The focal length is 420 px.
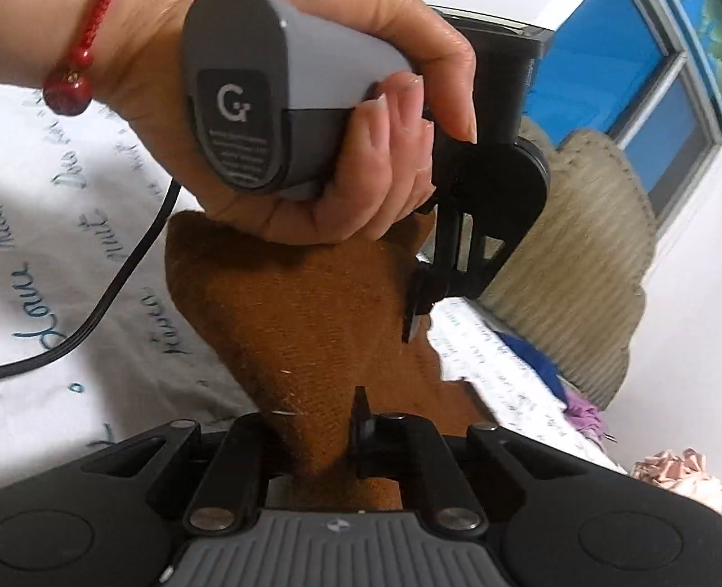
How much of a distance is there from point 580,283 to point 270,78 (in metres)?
1.663

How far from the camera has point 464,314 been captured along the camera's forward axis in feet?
2.168

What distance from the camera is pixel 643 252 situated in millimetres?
1508

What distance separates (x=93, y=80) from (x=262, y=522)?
0.119m

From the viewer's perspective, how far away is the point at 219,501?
59mm

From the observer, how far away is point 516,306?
4.819 ft

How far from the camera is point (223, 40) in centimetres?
7.8

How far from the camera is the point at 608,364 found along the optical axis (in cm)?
183.5

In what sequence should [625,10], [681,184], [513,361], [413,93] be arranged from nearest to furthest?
1. [413,93]
2. [513,361]
3. [625,10]
4. [681,184]

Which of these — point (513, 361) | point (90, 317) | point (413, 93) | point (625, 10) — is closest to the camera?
point (413, 93)

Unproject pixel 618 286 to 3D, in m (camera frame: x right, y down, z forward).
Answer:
(1.109, -0.033, 1.563)

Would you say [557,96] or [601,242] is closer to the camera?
[557,96]

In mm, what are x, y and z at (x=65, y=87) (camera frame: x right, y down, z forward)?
(-82, -58, 85)

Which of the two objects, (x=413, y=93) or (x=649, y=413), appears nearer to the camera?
(x=413, y=93)

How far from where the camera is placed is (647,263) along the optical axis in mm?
1550

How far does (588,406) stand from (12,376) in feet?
4.178

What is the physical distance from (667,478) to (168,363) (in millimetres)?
1230

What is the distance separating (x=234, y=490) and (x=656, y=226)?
210.0cm

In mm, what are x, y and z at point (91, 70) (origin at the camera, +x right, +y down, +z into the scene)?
(-75, -63, 88)

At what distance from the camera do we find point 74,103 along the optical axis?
0.091 meters

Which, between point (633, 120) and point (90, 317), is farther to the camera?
point (633, 120)

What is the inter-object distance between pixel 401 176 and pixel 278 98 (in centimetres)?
4.8

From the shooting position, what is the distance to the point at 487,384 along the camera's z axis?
1.735 feet
